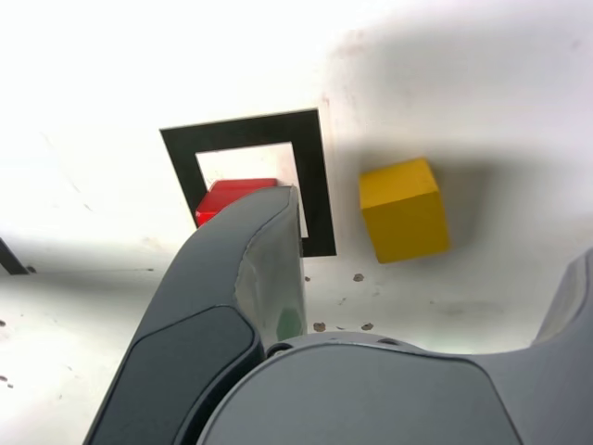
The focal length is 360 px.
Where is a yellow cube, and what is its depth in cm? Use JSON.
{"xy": [402, 209], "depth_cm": 18.6}
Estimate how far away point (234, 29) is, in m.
0.183
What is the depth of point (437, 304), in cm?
27.4
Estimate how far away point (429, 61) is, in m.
0.181
